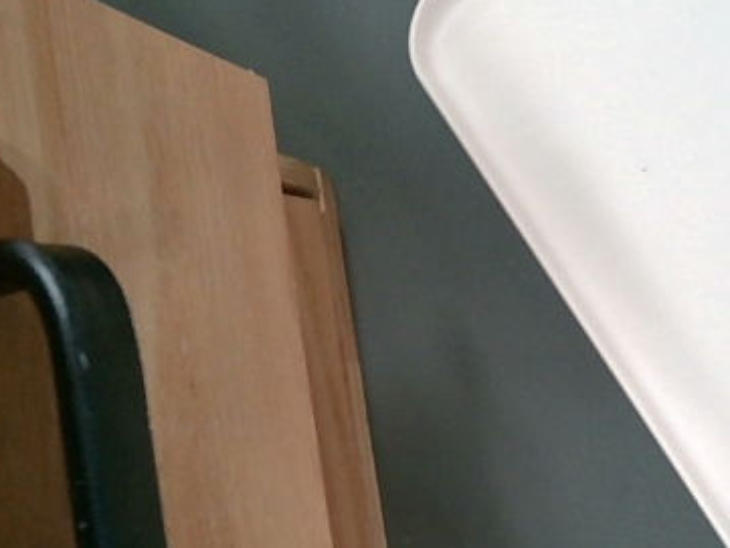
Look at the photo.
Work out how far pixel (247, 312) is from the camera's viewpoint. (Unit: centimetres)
24.0
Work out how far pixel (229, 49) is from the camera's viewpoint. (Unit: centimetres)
46.7
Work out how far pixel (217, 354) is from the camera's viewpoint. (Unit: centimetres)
22.3
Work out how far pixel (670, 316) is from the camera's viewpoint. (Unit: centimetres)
33.6
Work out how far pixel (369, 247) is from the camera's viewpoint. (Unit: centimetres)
41.7
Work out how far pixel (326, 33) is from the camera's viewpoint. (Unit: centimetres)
43.4
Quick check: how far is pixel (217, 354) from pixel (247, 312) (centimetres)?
2.1
